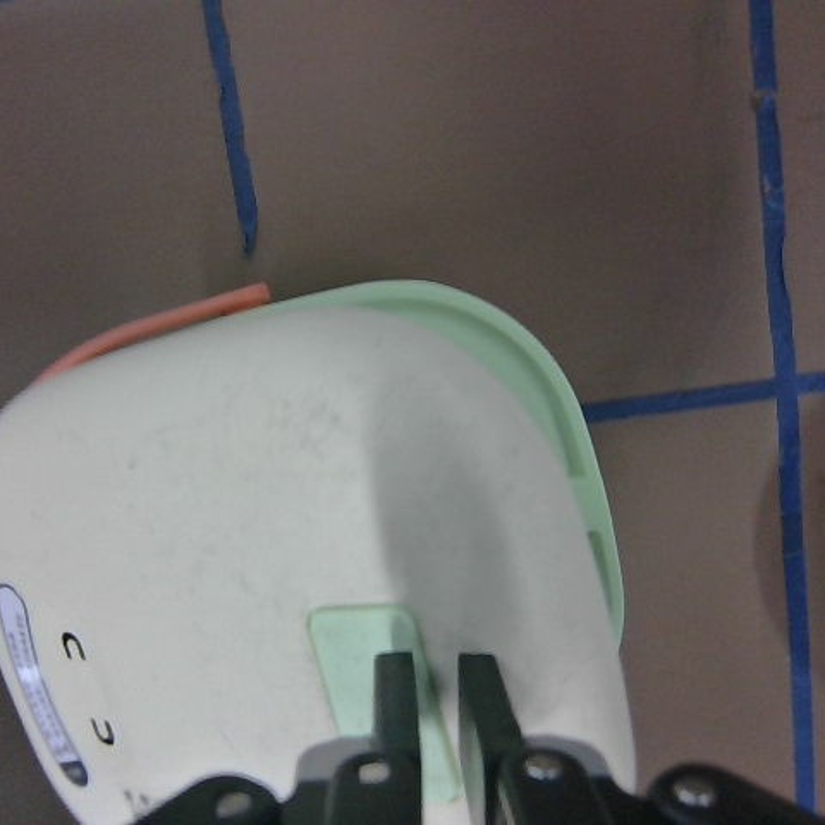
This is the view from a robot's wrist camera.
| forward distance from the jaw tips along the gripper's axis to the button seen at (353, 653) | 0.028 m |
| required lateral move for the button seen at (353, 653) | left |
